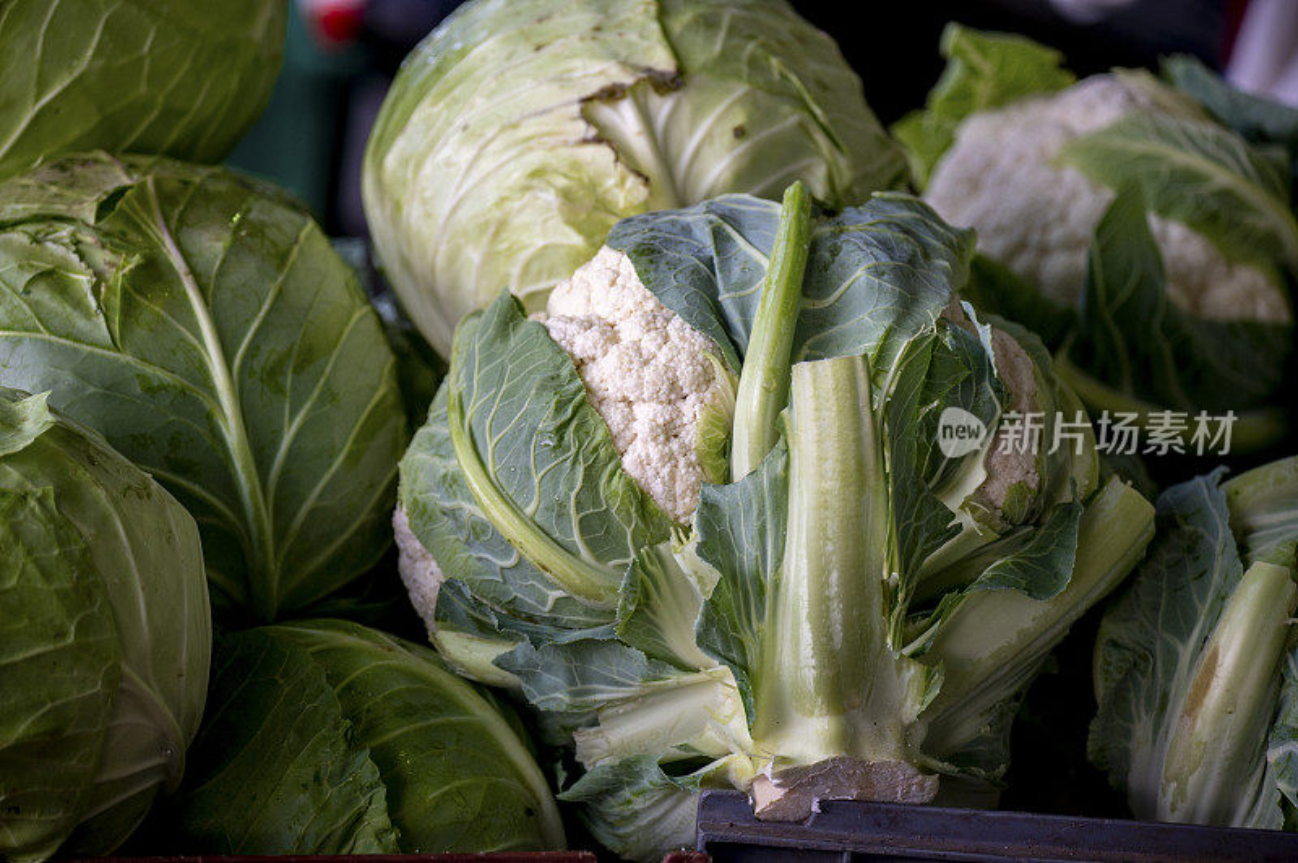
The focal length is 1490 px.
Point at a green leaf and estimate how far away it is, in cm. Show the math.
Location: (839, 278)
Endpoints: (609, 242), (962, 281)
Size in pixels = √((962 − 609)² + (281 − 242)²) = 355 px
Real size ≈ 9.8 cm
Depth = focal length × real size / size in pixels = 1490 × 9.8 / 355 = 41.1 cm
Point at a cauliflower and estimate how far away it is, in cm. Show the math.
Location: (640, 373)
Endpoints: (588, 263), (691, 513)
Size in pixels = √((691 − 588)² + (513 − 263)²) = 270 px
Real size ≈ 7.4 cm
Depth = focal length × real size / size in pixels = 1490 × 7.4 / 270 = 40.8 cm
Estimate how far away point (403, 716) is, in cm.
41.4
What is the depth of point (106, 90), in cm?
46.4
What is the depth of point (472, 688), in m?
0.433
